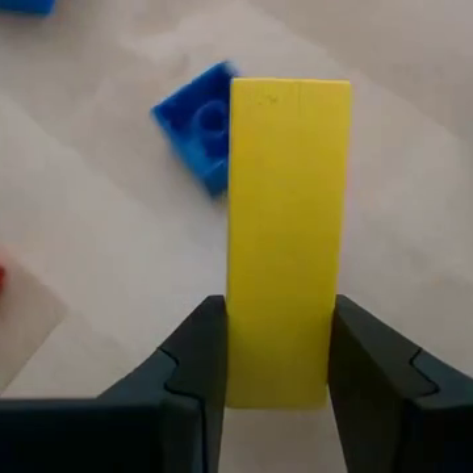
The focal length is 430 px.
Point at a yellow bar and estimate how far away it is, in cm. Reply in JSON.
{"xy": [291, 113], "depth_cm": 8.4}
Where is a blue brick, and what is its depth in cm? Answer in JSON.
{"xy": [191, 113], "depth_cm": 14.8}
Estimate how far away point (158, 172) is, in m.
0.164
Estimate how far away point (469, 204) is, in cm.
15.3
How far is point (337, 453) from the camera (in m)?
0.137
